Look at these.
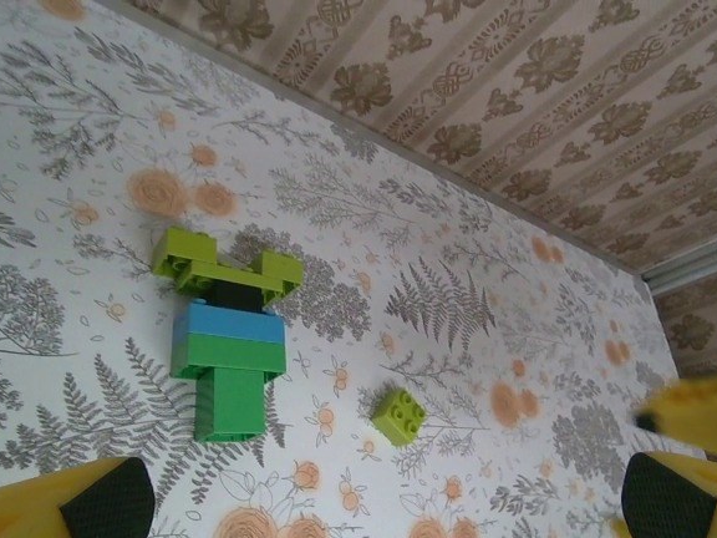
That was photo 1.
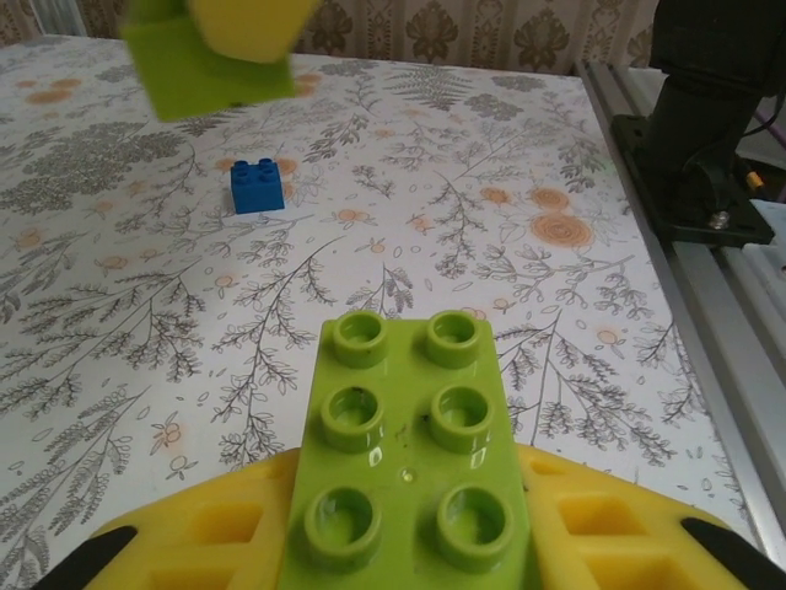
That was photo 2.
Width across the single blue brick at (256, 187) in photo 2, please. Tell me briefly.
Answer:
3.1 cm, roughly.
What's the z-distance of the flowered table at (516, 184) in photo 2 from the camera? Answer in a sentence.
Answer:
It's 35.5 cm away.
